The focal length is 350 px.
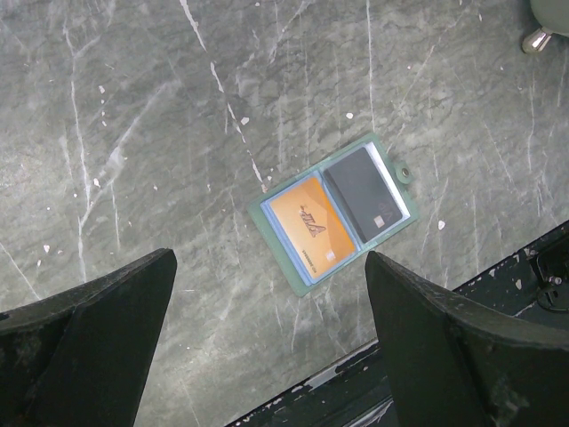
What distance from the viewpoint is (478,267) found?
1.315ft

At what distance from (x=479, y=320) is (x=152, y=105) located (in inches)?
12.36

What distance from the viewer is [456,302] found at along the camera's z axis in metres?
0.095

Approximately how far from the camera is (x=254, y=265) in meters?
0.332

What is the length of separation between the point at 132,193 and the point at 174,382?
172 mm

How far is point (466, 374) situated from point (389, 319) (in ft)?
0.158

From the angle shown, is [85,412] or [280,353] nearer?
[85,412]

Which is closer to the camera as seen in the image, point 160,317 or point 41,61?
point 160,317

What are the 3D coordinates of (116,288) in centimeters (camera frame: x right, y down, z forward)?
(-4.9, 2.1, 10.1)

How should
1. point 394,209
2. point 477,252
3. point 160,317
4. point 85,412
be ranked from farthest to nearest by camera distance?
point 477,252 > point 394,209 > point 160,317 > point 85,412

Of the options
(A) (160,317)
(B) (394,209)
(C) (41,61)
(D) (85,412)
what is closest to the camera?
(D) (85,412)

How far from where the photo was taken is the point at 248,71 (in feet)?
1.121

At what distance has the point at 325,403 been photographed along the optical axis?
13.47 inches

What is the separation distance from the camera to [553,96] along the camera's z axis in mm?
448

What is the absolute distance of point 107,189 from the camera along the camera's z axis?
30.2cm

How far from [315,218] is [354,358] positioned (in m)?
0.149

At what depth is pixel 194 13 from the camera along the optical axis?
331 mm

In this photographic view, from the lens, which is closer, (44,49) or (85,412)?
(85,412)

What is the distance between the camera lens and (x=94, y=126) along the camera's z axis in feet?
0.991

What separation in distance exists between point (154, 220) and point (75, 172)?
0.252 feet

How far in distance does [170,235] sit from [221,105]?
13.2cm

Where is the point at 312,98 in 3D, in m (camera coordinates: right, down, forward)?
(0.030, -0.121, 0.358)

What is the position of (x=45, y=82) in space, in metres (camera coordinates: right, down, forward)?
(-0.203, -0.114, 0.294)
